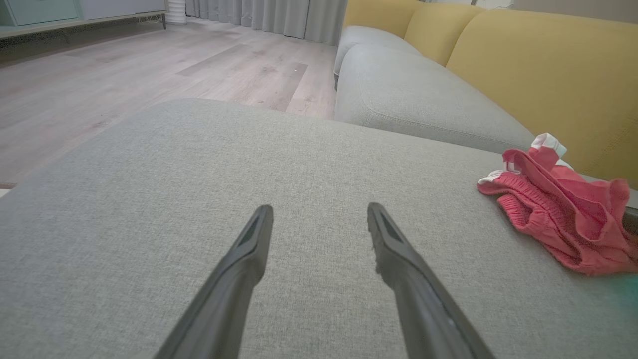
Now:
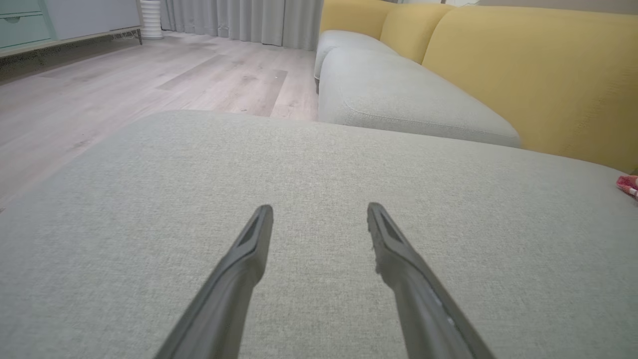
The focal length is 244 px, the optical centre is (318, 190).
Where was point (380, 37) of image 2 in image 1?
[404, 36]
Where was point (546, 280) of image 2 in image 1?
[566, 314]
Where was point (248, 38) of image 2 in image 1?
[270, 29]
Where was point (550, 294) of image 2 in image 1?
[569, 330]
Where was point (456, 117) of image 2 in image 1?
[478, 125]
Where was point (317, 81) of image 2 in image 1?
[336, 76]
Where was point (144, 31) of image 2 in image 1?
[168, 16]
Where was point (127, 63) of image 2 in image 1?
[150, 46]
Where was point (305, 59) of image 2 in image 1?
[326, 54]
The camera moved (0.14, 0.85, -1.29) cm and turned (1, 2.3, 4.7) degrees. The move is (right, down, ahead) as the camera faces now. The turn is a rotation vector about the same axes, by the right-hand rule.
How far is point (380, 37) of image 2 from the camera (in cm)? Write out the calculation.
In image 1: (404, 36)
Lens distortion: small
With the camera's turn undone = (404, 36) rotated by (-1, -2.3, -4.7) degrees = (380, 38)
Disparity in y = 38 - 37 = 1 px, too small to triangulate
Estimated depth ~ 252.5 cm
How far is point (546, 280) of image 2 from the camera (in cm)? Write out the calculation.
In image 1: (566, 314)
Lens distortion: too large to triangulate
Estimated depth ~ 21.2 cm
